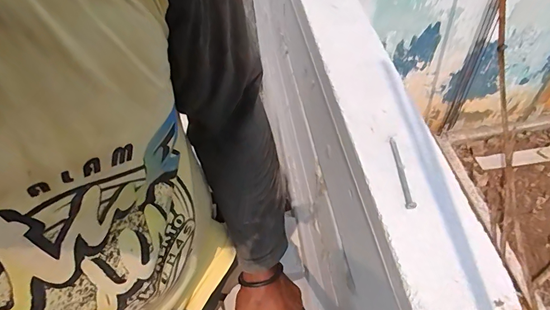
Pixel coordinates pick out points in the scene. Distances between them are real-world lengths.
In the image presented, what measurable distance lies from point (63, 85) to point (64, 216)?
0.273 ft

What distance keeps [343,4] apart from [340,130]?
19.8cm

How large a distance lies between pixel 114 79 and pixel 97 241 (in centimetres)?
12.4

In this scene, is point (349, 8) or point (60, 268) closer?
point (60, 268)

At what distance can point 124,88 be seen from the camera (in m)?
0.20

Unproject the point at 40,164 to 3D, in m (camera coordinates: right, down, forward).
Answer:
(-0.111, 0.005, 0.181)

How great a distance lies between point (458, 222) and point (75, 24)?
0.28 m

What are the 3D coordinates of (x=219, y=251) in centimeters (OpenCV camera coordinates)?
(-7.3, 12.7, 50.2)

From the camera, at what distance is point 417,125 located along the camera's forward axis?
0.36m

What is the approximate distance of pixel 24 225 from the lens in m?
0.20

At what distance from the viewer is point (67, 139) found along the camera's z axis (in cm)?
18.3

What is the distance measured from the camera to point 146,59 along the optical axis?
0.665ft

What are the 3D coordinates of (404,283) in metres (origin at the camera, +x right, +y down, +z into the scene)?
(0.092, 0.091, 0.269)

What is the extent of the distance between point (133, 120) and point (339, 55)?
0.28 m

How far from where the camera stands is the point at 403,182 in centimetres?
31.8

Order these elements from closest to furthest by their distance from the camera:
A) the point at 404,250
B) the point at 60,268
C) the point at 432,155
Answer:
the point at 60,268, the point at 404,250, the point at 432,155

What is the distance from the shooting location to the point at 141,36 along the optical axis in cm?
19.4

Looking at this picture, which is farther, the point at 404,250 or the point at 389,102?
the point at 389,102

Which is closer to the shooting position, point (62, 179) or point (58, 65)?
point (58, 65)

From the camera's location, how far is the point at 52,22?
0.530 ft

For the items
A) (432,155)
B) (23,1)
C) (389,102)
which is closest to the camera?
(23,1)

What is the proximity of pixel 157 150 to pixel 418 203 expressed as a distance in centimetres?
20.1

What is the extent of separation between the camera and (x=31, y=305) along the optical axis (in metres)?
0.23
